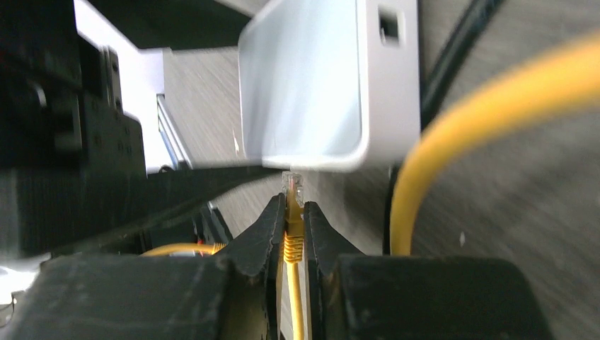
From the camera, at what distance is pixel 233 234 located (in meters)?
0.30

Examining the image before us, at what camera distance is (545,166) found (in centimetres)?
7.5

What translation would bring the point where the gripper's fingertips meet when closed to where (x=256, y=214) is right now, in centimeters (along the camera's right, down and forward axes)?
(-3.3, 1.7, 9.3)

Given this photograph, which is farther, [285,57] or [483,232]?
[285,57]

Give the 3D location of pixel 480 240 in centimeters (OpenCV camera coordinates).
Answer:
(5.4, 2.1, 9.2)

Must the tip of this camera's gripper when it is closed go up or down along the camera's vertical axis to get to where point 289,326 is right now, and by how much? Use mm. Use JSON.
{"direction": "down", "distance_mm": 34}

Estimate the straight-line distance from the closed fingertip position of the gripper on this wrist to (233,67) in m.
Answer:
0.14

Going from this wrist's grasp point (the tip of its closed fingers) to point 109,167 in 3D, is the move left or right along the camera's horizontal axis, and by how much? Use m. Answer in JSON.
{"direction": "left", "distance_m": 0.082}

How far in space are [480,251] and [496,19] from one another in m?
0.07

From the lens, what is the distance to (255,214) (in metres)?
0.24

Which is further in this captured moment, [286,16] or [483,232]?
[286,16]

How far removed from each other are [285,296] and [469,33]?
8.7 centimetres

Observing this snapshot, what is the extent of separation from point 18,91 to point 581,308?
183mm

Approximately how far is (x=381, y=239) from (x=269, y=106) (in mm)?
76

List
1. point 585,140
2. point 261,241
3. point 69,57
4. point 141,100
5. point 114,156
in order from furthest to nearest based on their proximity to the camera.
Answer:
point 141,100
point 114,156
point 69,57
point 261,241
point 585,140

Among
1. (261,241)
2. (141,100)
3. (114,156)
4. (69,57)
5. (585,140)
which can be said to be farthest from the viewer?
(141,100)

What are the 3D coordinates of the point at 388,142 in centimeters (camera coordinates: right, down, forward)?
(2.5, -0.8, 8.9)

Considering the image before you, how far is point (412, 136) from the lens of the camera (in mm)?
94

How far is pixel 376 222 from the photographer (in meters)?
0.13

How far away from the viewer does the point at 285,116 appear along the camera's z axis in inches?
5.02

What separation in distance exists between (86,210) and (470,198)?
116 mm

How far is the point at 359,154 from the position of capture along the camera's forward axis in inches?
3.48

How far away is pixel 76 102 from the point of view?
0.396 feet

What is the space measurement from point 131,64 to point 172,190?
51.3 centimetres

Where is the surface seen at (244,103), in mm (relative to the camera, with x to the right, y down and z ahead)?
(-31, -36, 163)

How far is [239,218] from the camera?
0.28 m

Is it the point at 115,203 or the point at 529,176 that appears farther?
the point at 115,203
